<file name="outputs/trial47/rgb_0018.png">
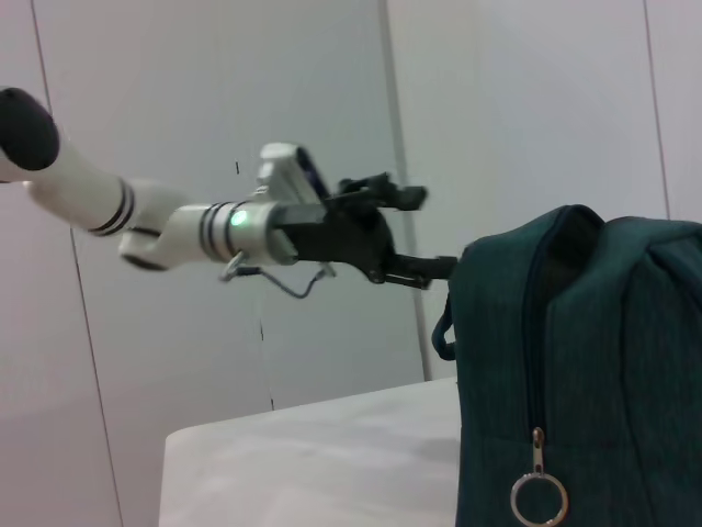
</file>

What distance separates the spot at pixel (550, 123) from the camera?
93 cm
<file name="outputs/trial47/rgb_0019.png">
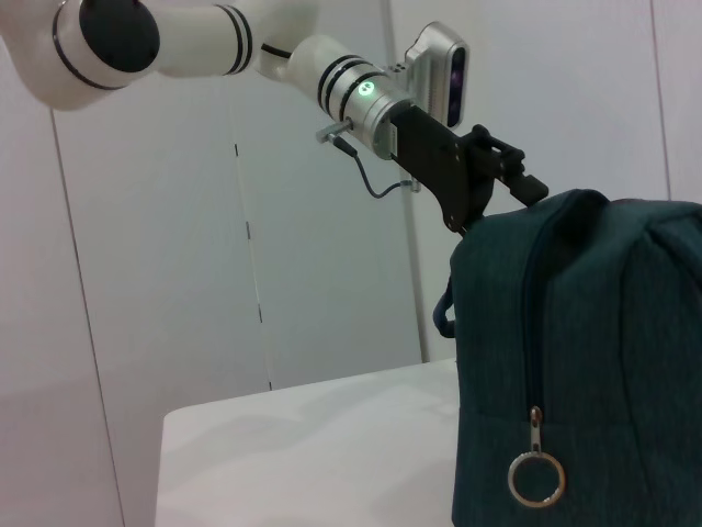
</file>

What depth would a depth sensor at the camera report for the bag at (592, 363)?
33 cm
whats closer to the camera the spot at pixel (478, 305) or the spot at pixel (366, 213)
The spot at pixel (478, 305)
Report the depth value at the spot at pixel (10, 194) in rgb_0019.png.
146 cm
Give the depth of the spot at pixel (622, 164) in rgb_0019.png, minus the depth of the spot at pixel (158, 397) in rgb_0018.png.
-74 cm
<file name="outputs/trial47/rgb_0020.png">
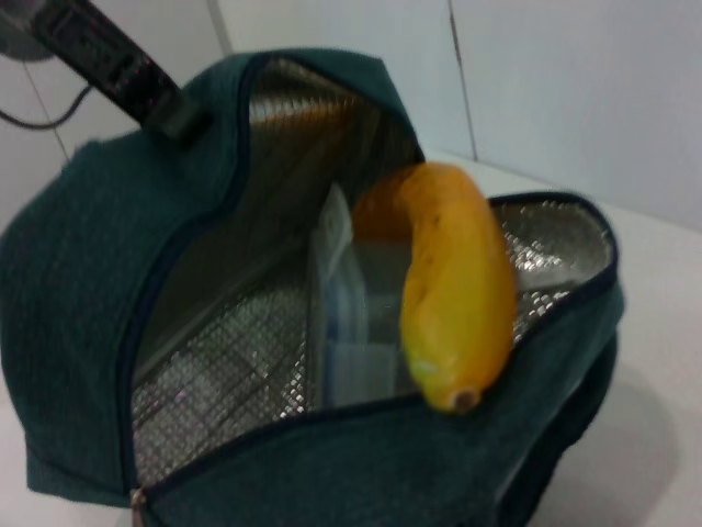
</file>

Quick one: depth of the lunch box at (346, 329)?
29 cm
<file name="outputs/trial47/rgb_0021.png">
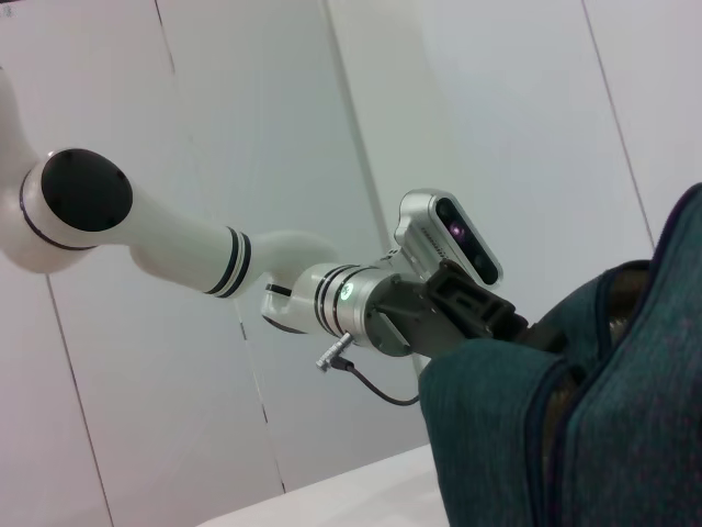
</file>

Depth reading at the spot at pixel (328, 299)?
48 cm
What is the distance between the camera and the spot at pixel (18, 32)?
148 cm
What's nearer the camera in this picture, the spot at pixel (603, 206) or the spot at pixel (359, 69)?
The spot at pixel (603, 206)
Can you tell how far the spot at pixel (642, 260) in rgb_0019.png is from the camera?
33 cm
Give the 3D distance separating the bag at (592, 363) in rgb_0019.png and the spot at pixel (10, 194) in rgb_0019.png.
144 cm
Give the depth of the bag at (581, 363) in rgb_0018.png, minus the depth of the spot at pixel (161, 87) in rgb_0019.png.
-114 cm
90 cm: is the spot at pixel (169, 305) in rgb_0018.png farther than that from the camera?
Yep
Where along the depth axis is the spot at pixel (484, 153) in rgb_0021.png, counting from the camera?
105 cm
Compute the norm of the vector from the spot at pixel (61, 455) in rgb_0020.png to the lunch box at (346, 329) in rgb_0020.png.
13 cm
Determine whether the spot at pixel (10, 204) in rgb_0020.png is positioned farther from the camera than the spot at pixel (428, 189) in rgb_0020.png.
Yep
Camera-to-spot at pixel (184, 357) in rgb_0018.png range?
155 cm
